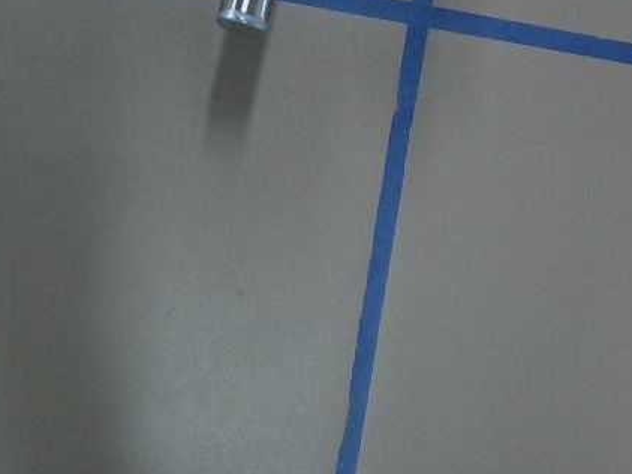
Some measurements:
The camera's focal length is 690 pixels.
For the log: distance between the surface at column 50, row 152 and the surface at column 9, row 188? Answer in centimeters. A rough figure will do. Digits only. 2
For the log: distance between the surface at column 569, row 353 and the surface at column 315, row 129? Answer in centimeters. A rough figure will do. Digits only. 17
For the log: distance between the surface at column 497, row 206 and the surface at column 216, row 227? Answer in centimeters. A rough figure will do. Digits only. 13
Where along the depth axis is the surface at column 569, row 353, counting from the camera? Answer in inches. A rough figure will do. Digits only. 14
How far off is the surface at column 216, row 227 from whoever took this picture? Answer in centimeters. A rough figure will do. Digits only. 31
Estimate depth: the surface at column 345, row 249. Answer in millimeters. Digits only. 322
